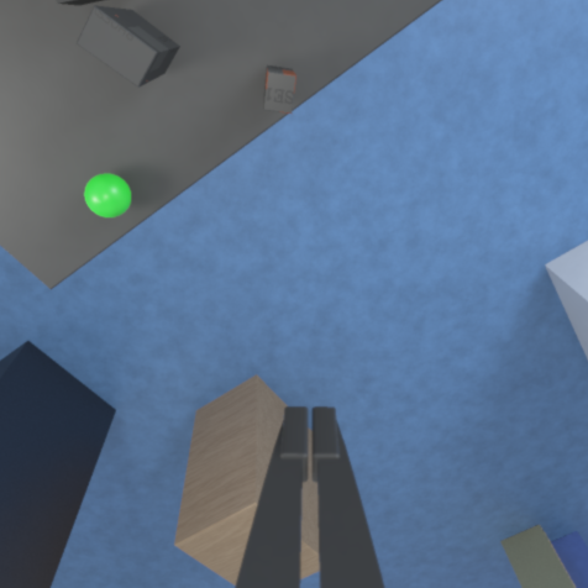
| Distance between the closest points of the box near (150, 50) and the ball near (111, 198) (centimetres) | 10.2 |
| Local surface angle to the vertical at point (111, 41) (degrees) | 90 |
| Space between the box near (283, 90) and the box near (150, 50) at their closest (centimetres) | 7.6 |
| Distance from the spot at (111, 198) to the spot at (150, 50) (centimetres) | 15.7 |
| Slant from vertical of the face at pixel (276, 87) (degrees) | 90 |
